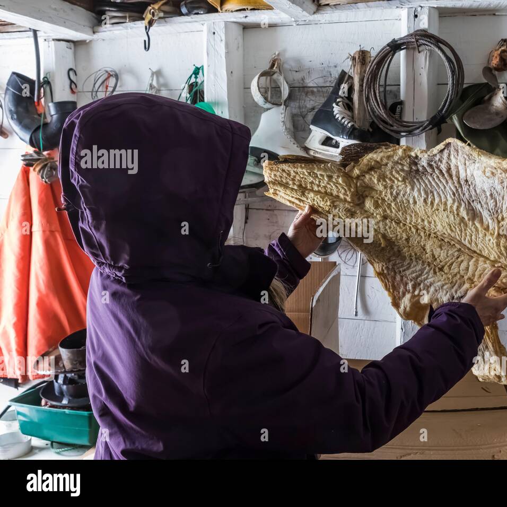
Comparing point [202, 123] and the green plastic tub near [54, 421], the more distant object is the green plastic tub near [54, 421].
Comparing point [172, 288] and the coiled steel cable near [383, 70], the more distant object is the coiled steel cable near [383, 70].
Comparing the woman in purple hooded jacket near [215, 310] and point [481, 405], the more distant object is point [481, 405].
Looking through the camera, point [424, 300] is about 1.7 metres away.
